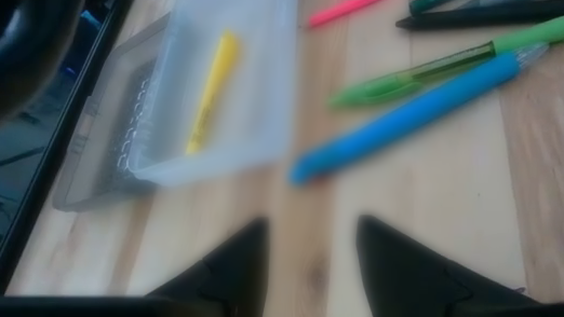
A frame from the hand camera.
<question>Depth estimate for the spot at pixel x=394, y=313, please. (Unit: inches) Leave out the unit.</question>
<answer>3.0</answer>
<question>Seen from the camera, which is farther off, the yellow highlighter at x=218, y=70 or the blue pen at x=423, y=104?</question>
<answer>yellow highlighter</answer>
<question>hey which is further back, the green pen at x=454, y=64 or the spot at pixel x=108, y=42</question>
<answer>spot at pixel x=108, y=42</answer>
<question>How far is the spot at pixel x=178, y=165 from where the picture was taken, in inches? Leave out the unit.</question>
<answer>9.6</answer>
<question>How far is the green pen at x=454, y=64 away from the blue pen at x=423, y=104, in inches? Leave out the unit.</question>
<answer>1.2</answer>
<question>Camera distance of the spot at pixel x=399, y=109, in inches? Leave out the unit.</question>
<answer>7.7</answer>
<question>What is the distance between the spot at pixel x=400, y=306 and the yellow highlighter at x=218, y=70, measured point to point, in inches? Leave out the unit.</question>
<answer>10.9</answer>
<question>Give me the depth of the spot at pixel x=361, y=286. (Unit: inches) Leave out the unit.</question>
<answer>6.8</answer>
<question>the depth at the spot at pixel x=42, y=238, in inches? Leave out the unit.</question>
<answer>15.5</answer>
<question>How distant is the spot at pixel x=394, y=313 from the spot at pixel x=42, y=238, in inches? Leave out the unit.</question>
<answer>17.3</answer>
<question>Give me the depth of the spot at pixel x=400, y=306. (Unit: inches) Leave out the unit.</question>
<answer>2.9</answer>
